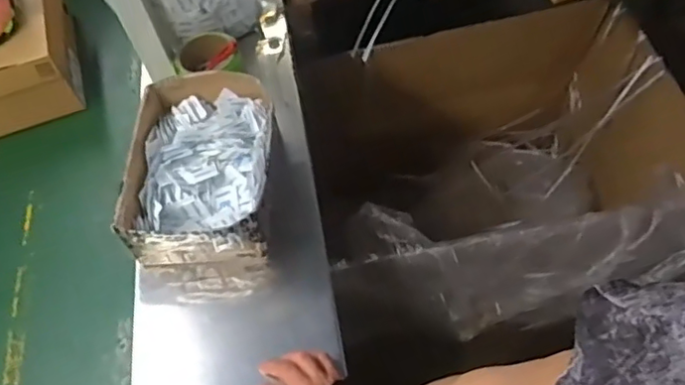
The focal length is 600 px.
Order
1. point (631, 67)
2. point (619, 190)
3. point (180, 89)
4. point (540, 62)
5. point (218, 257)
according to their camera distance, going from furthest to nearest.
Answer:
point (540, 62) → point (619, 190) → point (631, 67) → point (180, 89) → point (218, 257)

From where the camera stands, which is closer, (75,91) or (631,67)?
(75,91)

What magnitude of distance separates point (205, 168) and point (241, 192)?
2.30 inches

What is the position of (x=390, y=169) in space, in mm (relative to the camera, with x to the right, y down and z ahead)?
(103, -50, 1294)

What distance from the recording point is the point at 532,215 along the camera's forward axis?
121.6cm

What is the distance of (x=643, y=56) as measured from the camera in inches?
41.52

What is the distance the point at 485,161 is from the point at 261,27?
0.605m

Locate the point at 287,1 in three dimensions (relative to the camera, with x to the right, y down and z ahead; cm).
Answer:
(-9.4, -32.7, 103.2)

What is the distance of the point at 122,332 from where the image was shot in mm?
712

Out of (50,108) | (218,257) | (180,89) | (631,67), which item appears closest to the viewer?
(218,257)

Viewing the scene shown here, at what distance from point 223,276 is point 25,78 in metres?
0.418

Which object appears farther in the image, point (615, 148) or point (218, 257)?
point (615, 148)

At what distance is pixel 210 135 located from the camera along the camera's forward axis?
2.551ft

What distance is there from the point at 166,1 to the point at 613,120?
0.825m

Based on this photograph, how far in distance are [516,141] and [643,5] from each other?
1.348 feet

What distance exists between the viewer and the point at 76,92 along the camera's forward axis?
92.5 cm

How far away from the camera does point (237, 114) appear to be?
802 mm

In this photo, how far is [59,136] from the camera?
3.049 ft

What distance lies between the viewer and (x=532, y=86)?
1.391 m

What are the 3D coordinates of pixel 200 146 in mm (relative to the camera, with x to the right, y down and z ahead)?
(-182, -59, 771)

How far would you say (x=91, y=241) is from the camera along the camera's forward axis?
2.538 ft

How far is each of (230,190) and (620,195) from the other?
0.834m
